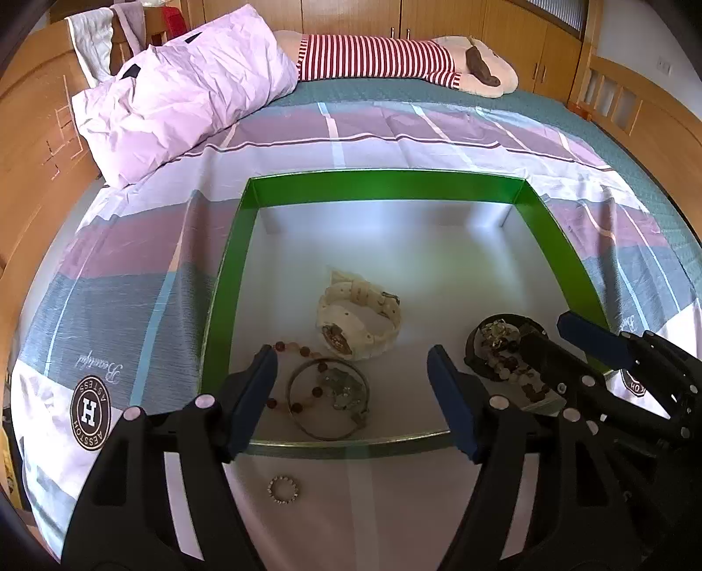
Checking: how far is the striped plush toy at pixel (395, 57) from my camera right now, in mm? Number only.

649

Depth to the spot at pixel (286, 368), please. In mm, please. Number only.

194

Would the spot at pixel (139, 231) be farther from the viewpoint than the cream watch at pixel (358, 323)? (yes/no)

Yes

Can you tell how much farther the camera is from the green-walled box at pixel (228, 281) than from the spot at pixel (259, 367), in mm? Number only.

77

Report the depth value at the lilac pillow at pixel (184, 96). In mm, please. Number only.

352

